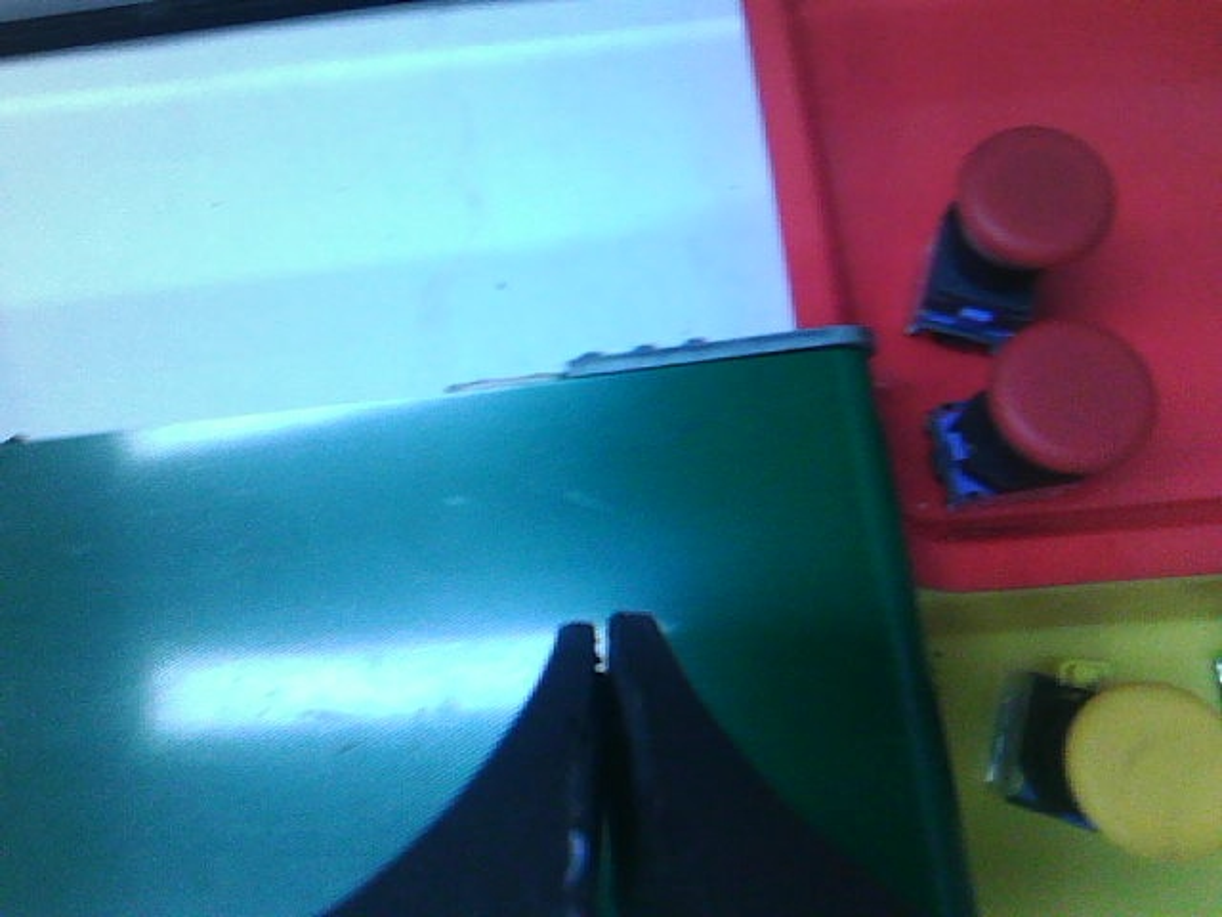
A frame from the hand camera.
Tell me the width of the red button seen at (x=1037, y=191) in the real world.
A) 0.269 meters
B) 0.140 meters
C) 0.073 meters
D) 0.038 meters

D

Say how far the yellow button seen at (x=1142, y=749) is from the red button seen at (x=1037, y=191).
A) 0.065 meters
B) 0.134 meters

B

From where the camera stands, is the red button seen at (x=1037, y=191) or the red tray closer?
A) the red button
B) the red tray

A

How far away from the viewer does the yellow button seen at (x=1142, y=749) sit?
A) 0.456 meters
B) 0.095 meters
C) 0.043 meters
D) 0.208 meters

D

